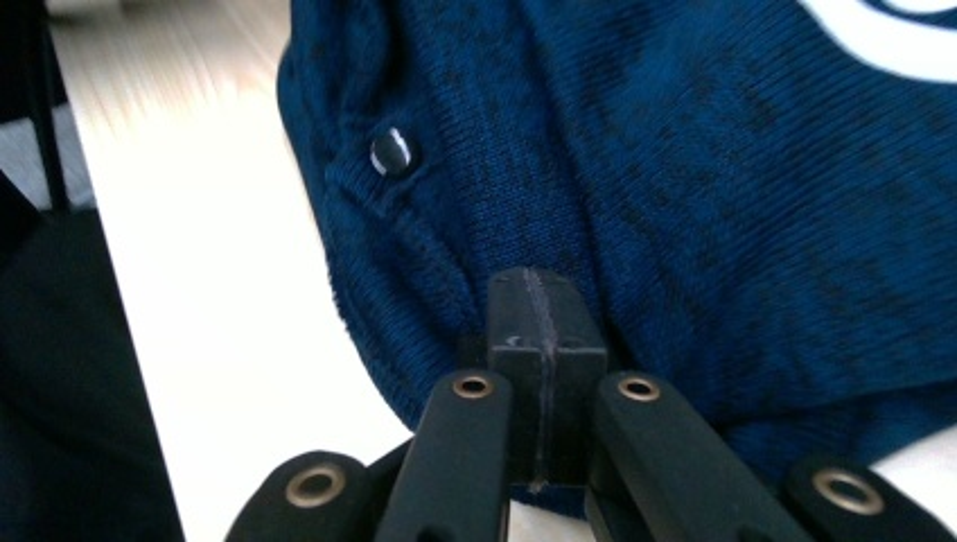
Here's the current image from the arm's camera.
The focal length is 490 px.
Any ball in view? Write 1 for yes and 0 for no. 0
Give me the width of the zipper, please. I don't see any zipper in this image.
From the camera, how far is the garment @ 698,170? 12.0 cm.
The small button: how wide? 1.3 cm.
